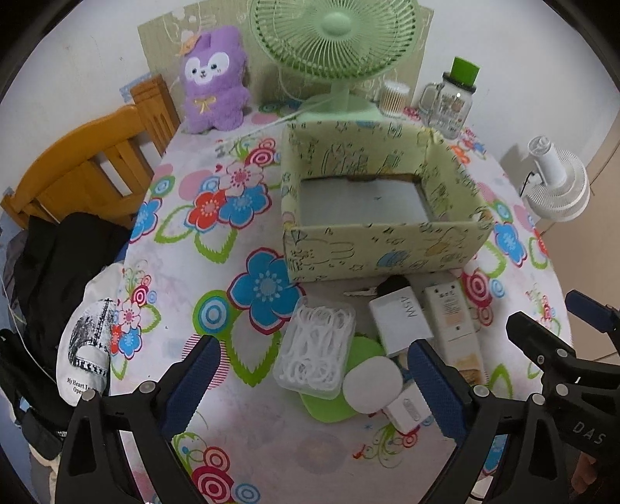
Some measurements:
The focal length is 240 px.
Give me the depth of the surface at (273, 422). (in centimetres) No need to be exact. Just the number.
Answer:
19
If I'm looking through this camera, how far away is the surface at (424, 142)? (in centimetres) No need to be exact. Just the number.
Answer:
25
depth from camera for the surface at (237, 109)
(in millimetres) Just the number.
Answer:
354
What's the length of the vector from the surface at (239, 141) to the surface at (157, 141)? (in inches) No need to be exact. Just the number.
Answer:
10
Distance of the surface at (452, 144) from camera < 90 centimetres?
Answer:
Yes
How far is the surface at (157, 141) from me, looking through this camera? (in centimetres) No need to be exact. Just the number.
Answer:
41
